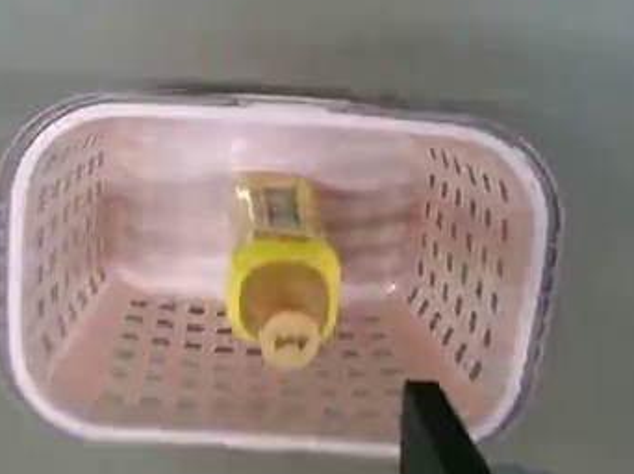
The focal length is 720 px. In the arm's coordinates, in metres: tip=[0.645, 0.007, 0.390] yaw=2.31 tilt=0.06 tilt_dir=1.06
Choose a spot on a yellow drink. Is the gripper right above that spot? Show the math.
Yellow drink: at (282, 269)
Where the gripper would land: (222, 131)
Gap right in the picture ≈ 0.033 m
Gap up in the picture ≈ -0.047 m
Picture right, in the arm's axes = (cos(yaw), sin(yaw)) = (cos(2.31), sin(2.31)) = (-0.674, 0.739)
Picture up, in the arm's axes = (-sin(yaw), cos(yaw)) = (-0.739, -0.674)
Move = gap right × picture right + gap up × picture up = 0.033 × (-0.674, 0.739) + (-0.047) × (-0.739, -0.674) = (0.012, 0.056) m
Goal = tip + move = (0.645, 0.007) + (0.012, 0.056) = (0.657, 0.063) m
Distance to move = √(0.012² + 0.056²) = 0.057 m
Lined up (within 0.02 m)? 0.057 ≥ 0.02, so no
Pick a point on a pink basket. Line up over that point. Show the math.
Pink basket: at (482, 243)
Where the gripper would land: (222, 131)
Gap right in the picture ≈ 0.160 m
Gap up in the picture ≈ -0.054 m
Picture right, in the arm's axes = (cos(yaw), sin(yaw)) = (cos(2.31), sin(2.31)) = (-0.674, 0.739)
Picture up, in the arm's axes = (-sin(yaw), cos(yaw)) = (-0.739, -0.674)
Move = gap right × picture right + gap up × picture up = 0.160 × (-0.674, 0.739) + (-0.054) × (-0.739, -0.674) = (-0.068, 0.155) m
Goal = tip + move = (0.645, 0.007) + (-0.068, 0.155) = (0.577, 0.162) m
Distance to move = √((-0.068)² + 0.155²) = 0.169 m
Lined up already (within 0.02 m)? 0.169 ≥ 0.02, so no
